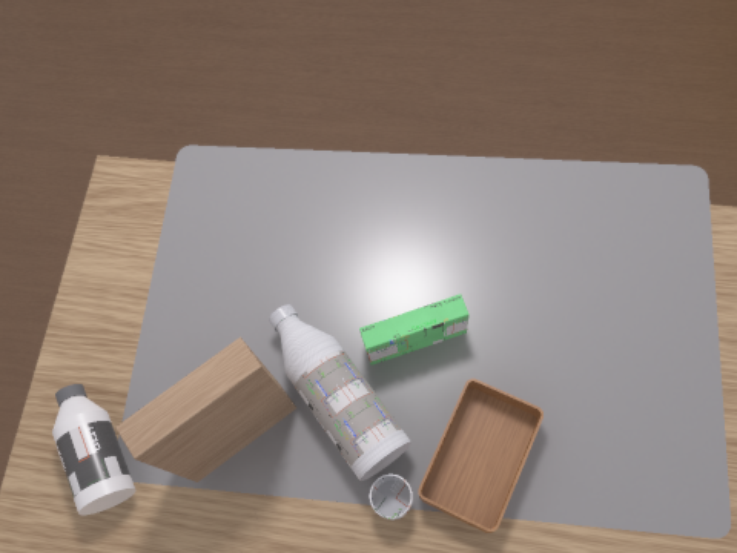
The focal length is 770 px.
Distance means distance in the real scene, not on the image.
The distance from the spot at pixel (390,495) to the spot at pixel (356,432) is 0.085 meters.
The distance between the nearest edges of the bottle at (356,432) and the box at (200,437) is 0.011 meters.
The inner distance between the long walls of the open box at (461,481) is 0.078 meters.
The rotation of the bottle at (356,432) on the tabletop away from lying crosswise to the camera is 54 deg.
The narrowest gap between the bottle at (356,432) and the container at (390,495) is 0.009 meters.
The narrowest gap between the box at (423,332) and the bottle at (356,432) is 0.016 meters.
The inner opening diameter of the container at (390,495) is 0.039 meters.
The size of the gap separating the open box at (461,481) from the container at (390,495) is 0.006 meters.
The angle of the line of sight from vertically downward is 21 deg.
